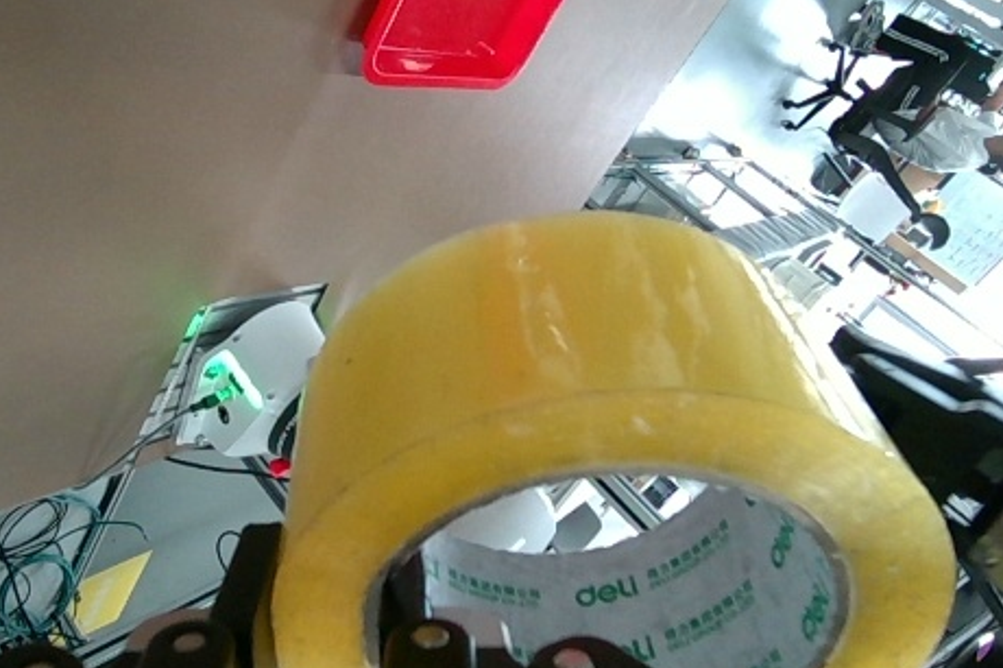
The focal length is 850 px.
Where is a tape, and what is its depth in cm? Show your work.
Pixel: (537, 352)
Edges: (292, 481), (920, 487)
Size in the image = √((920 − 292)² + (487 − 481)²) = 628 px
Actual size ≈ 9.2 cm
Depth = focal length × actual size / size in the image = 850 × 9.2 / 628 = 12.5 cm
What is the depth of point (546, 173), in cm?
132.0
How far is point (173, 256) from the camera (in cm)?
82.1
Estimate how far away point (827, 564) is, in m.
0.14
